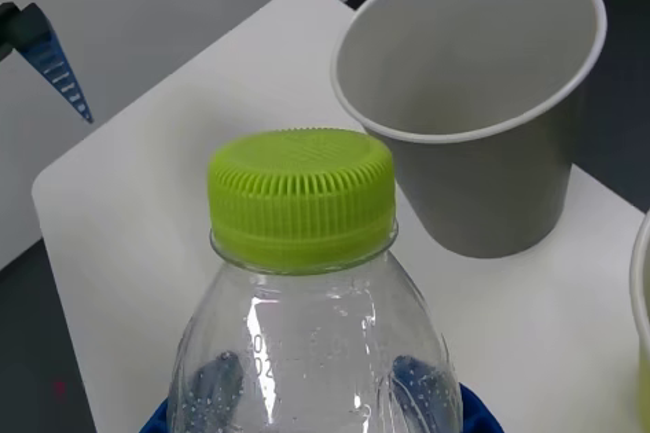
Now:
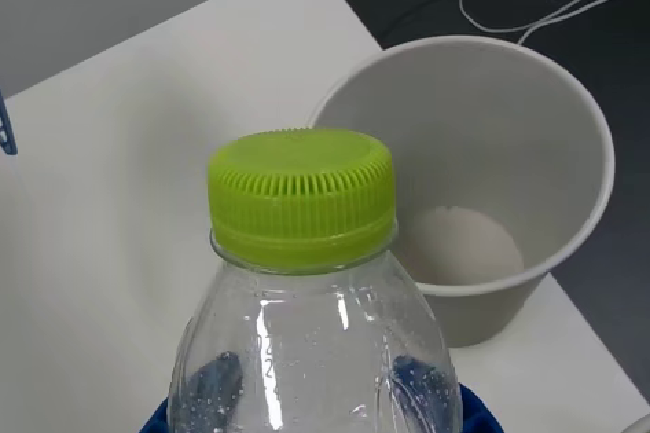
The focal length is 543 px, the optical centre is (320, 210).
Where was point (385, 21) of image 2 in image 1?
hidden
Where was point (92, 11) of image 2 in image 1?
[120, 95]
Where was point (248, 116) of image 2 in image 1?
[275, 116]
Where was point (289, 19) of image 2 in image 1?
[297, 33]
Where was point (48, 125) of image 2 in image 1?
[101, 166]
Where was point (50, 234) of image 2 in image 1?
[117, 252]
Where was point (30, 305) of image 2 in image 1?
[109, 314]
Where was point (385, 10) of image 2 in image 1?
hidden
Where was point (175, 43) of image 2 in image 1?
[200, 75]
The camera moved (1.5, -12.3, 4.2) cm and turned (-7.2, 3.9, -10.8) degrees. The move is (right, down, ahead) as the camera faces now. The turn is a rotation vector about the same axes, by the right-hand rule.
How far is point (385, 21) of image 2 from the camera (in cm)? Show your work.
Same point in image 1: hidden, so can't triangulate
Estimated depth ~ 178.1 cm
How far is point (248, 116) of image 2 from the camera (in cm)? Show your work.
Same point in image 1: (275, 116)
Lens distortion: small
With the camera's turn undone = (275, 116) rotated by (7.2, -3.9, 10.8) degrees = (261, 33)
Disparity in y = 33 - 116 = -83 px
Pixels from centre = 33 - 210 = -177 px
Depth = (focal length * move down - pixels from centre * move ahead) / disparity = (543 * (-12.3) - (-177) * 4.2) / (-83) = (-6678.9 - (-743.4)) / (-83) = -5935.5 / (-83) = 71.5 cm
